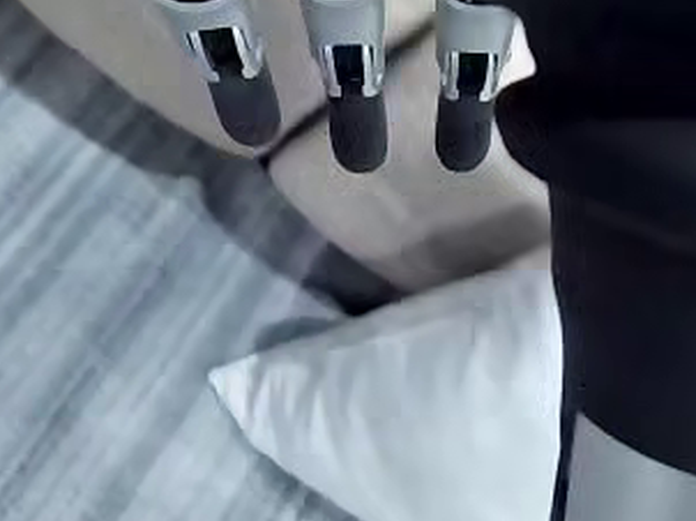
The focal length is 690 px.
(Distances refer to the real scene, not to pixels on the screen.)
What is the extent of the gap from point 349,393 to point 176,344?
0.15 m

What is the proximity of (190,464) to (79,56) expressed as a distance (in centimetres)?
32.3

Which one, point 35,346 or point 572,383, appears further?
point 35,346

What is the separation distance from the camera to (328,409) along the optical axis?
52.6cm

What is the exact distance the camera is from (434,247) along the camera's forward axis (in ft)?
1.74

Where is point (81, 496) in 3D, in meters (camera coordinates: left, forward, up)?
(0.184, 0.552, -0.169)

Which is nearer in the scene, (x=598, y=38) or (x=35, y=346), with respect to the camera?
(x=598, y=38)

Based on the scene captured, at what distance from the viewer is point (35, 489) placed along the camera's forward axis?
542 mm

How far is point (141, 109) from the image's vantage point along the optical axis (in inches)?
23.51

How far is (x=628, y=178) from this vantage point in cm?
5.6

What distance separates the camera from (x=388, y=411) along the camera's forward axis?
0.49 meters

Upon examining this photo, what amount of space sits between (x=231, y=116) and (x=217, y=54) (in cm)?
2.5

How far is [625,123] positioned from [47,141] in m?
0.57

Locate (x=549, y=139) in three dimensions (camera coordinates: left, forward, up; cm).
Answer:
(-1.9, 6.2, 1.1)

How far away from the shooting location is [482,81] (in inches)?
5.70

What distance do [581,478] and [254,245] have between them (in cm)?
55.3

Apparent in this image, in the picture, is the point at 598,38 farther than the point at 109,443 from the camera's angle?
No

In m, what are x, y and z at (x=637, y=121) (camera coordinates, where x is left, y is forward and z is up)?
(-0.024, 0.055, 0.012)

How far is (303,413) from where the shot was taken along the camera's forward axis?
1.783 ft

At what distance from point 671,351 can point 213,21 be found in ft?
0.35

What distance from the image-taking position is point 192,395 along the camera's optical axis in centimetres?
58.5
